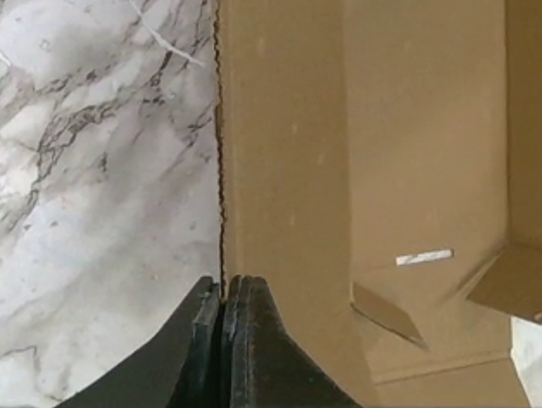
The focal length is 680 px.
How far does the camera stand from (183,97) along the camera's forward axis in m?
0.290

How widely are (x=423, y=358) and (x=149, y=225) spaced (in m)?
0.146

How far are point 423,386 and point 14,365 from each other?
0.187 meters

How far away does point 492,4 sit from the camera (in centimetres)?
31.1

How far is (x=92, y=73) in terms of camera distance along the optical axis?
279 mm

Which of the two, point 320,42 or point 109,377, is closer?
point 109,377

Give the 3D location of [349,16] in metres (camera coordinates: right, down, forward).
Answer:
(0.034, -0.082, 0.296)

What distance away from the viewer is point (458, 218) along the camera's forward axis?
0.323 metres

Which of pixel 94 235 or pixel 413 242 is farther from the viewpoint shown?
pixel 413 242

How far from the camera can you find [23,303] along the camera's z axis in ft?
0.924

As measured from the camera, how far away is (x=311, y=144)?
19.6 centimetres

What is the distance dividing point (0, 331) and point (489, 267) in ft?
0.741

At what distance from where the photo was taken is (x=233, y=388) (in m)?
0.085

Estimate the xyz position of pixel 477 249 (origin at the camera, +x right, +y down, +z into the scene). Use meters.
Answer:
(0.099, 0.022, 0.327)

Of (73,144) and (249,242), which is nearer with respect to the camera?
(249,242)

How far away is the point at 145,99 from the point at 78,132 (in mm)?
31

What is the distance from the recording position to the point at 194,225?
0.972ft

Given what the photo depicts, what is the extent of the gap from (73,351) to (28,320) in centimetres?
2.3

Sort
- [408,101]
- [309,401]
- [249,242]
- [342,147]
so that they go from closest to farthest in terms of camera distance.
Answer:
[309,401] < [249,242] < [342,147] < [408,101]

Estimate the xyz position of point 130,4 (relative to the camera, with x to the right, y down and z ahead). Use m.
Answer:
(-0.058, -0.083, 0.280)

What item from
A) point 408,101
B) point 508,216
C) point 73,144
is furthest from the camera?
point 508,216

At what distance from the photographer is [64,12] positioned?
10.79 inches

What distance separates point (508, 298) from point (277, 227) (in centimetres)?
16.7
